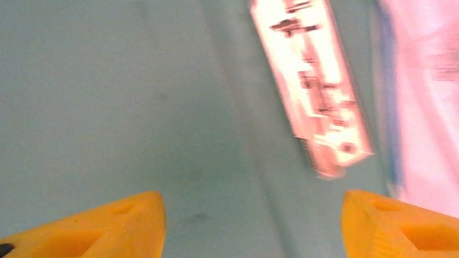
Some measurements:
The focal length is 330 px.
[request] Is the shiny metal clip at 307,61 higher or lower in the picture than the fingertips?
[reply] In the picture, the shiny metal clip at 307,61 appears higher than the fingertips.
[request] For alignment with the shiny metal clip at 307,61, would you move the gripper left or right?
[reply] Pretty sure it's right.
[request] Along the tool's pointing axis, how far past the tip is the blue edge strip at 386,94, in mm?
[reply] I'd say 70 millimetres.
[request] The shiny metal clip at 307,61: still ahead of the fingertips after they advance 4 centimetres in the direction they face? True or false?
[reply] True
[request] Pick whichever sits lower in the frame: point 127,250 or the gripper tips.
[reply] Point 127,250 is lower in the frame.
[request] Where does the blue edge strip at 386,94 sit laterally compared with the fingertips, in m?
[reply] Approximately 0.064 metres to the right.
